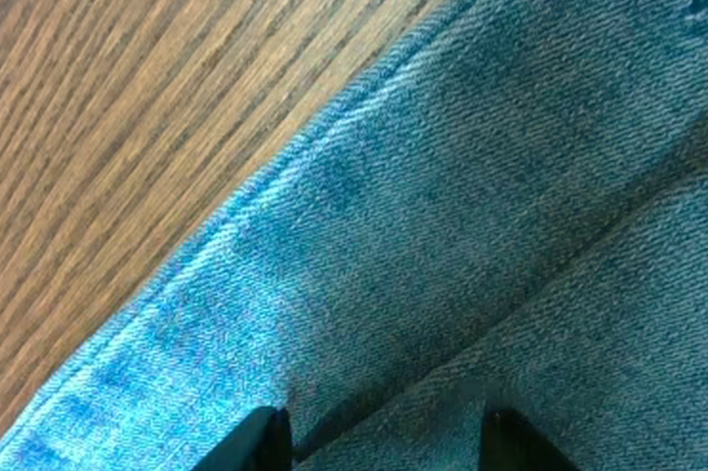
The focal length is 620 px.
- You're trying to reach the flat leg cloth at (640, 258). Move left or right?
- Right.
